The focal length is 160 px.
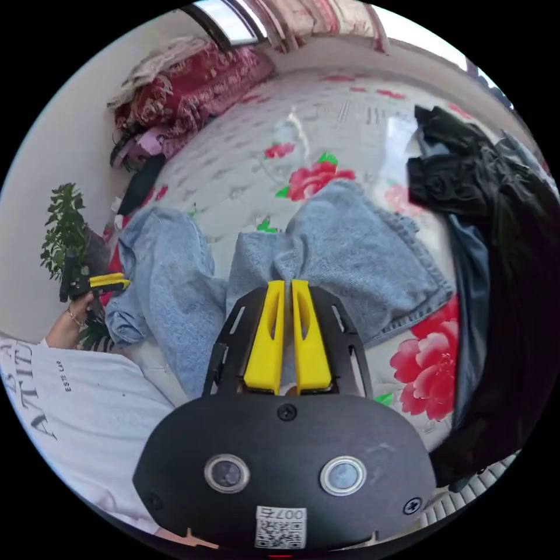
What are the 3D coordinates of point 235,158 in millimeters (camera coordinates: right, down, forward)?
(-127, -361, 371)

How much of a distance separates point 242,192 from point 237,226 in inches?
3.66

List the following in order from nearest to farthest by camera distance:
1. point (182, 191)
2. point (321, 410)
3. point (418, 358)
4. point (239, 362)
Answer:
point (321, 410)
point (239, 362)
point (418, 358)
point (182, 191)

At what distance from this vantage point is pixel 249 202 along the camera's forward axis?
1.018 ft

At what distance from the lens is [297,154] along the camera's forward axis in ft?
1.004

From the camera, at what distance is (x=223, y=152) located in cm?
40.5

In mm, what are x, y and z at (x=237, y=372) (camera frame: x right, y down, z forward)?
(-18, 36, 62)

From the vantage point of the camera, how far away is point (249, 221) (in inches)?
11.71

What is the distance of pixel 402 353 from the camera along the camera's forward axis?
0.174 meters

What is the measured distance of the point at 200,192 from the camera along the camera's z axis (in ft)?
1.239

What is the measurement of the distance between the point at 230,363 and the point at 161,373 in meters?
0.381

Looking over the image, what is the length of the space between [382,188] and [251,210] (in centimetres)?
25.7

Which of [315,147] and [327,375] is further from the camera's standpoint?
[315,147]

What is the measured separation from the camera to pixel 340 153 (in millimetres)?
273

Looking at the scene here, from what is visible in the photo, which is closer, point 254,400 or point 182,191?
point 254,400

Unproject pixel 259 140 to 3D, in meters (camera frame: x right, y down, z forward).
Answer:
(-0.062, -0.429, 0.365)

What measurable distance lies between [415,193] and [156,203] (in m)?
0.768

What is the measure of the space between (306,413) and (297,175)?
1.203 ft

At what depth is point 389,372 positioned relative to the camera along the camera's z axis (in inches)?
6.86

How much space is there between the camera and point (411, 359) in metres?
0.168

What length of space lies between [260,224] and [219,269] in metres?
0.114

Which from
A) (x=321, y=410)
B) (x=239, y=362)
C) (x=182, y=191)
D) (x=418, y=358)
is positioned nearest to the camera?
(x=321, y=410)

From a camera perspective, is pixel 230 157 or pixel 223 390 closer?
pixel 223 390
